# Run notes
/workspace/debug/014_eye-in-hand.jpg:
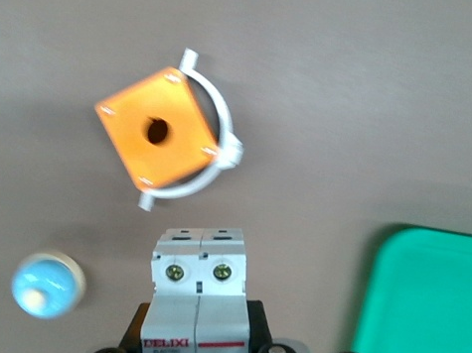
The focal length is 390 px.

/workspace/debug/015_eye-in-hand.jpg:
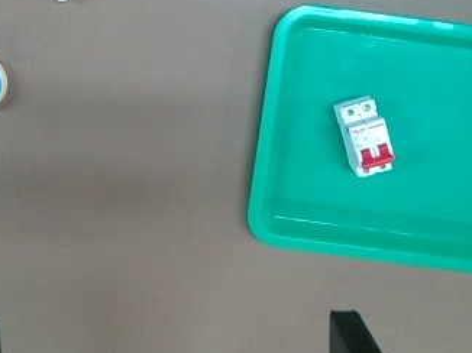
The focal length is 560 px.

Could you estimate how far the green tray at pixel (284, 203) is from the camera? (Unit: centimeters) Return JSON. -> {"answer_cm": 64.8}
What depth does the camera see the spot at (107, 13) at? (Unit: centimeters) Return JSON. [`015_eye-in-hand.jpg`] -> {"answer_cm": 58.6}
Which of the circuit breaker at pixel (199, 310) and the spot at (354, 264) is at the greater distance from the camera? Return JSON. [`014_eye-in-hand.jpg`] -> {"answer": "spot at (354, 264)"}
